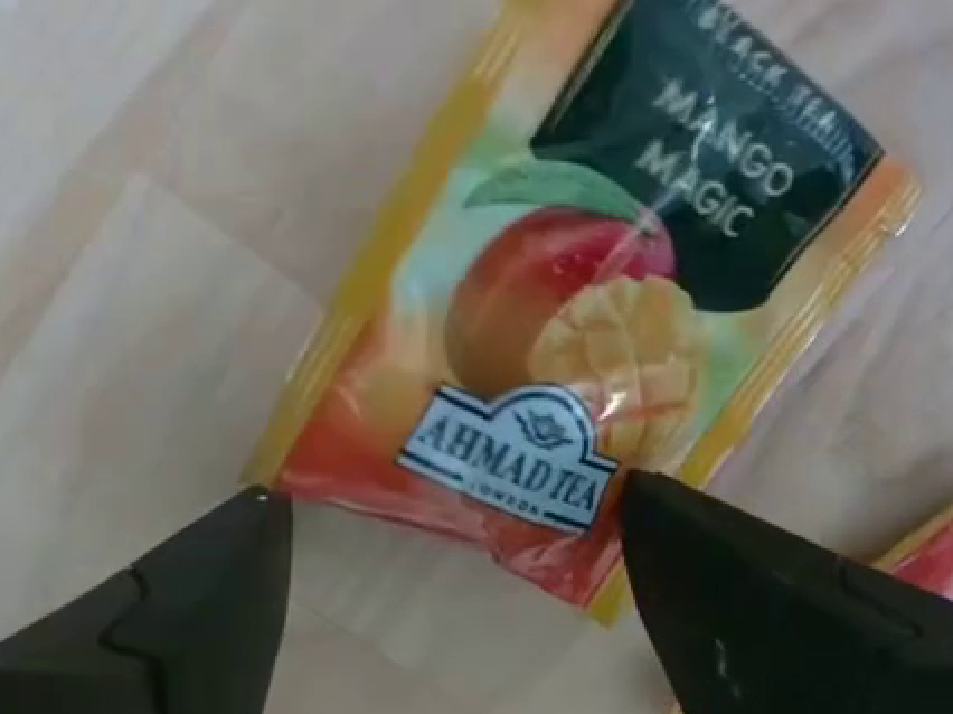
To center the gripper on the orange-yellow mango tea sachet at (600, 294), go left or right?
right
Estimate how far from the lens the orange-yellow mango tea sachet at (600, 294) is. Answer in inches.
3.2
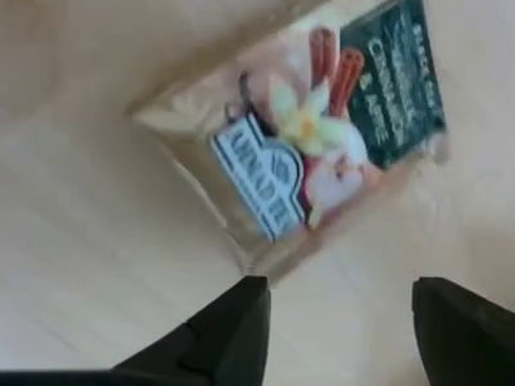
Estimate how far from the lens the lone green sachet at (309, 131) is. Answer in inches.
4.8
